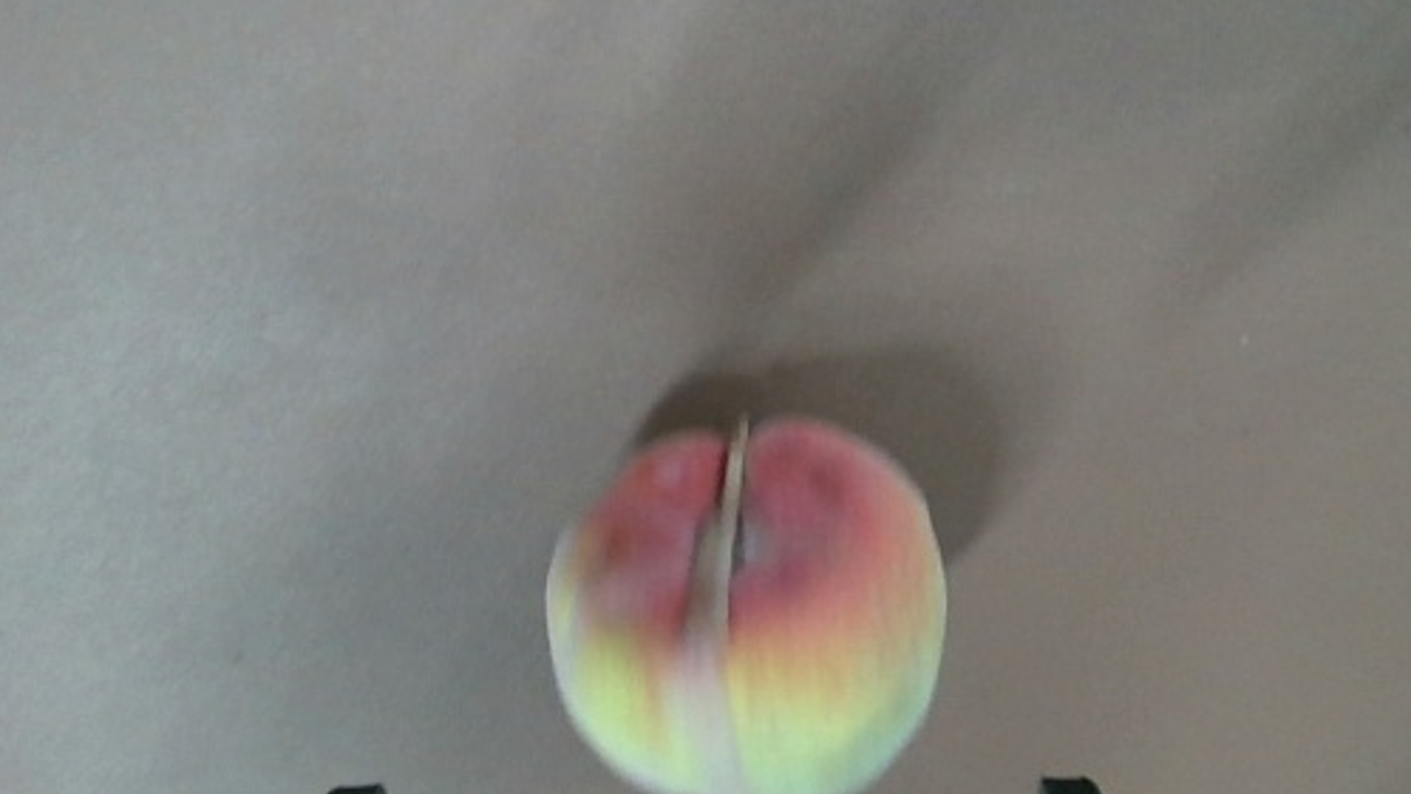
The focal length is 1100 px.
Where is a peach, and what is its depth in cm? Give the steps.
Position in the image: (746, 596)
Endpoints: (552, 654), (944, 591)
Apparent span = √((944 - 552)² + (654 - 591)²) = 397 px
True span ≈ 7.2 cm
Distance from the camera = focal length · true span / apparent span = 1100 · 7.2 / 397 = 19.9 cm
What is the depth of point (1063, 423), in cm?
25.0
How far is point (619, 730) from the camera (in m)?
0.186
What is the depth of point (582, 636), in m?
0.182
